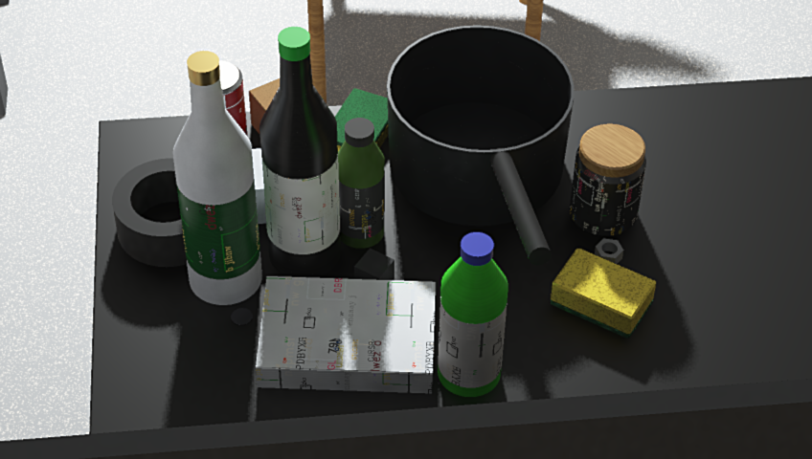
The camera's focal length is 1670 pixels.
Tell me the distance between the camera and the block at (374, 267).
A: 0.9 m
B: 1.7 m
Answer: B
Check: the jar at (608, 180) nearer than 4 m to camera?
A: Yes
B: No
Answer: A
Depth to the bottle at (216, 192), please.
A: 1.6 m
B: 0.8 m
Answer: A
